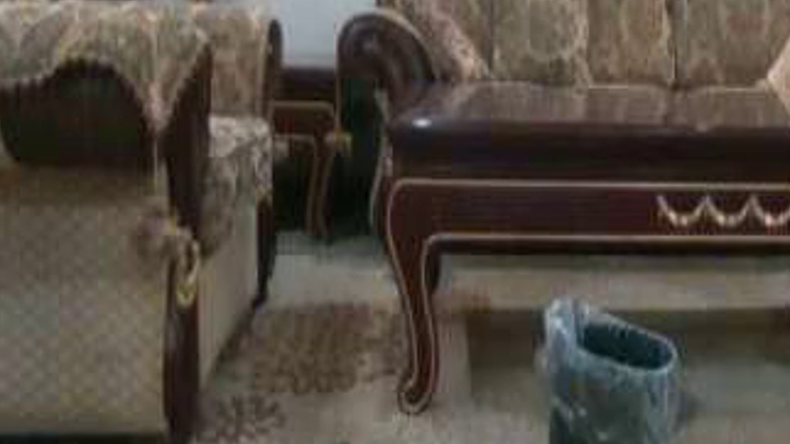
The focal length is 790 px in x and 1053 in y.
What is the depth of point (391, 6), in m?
3.034
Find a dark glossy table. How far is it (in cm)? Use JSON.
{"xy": [737, 163], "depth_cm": 178.5}
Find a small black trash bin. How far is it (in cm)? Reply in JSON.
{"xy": [609, 430], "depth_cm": 127.4}
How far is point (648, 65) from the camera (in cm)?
339.9
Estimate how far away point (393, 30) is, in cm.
280.2
